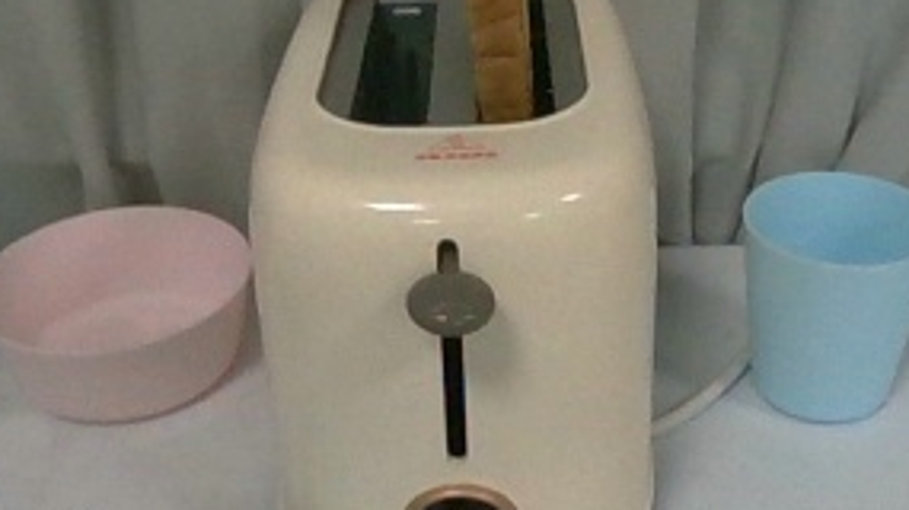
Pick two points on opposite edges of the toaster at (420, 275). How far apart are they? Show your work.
True span: about 12.2 cm
Edge pixels: (256, 275), (655, 275)
Span in pixels = 655 - 256 = 399 px
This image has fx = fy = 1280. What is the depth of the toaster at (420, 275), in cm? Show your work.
Distance from the camera = focal length * true span / span in pixels = 1280 * 12.2 / 399 = 39.1 cm
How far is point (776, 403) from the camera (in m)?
0.517
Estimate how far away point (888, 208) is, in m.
0.512
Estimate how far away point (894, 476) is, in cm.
49.1
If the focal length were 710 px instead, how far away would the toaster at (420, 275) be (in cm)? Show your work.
Distance from the camera = focal length * true span / span in pixels = 710 * 12.2 / 399 = 21.7 cm
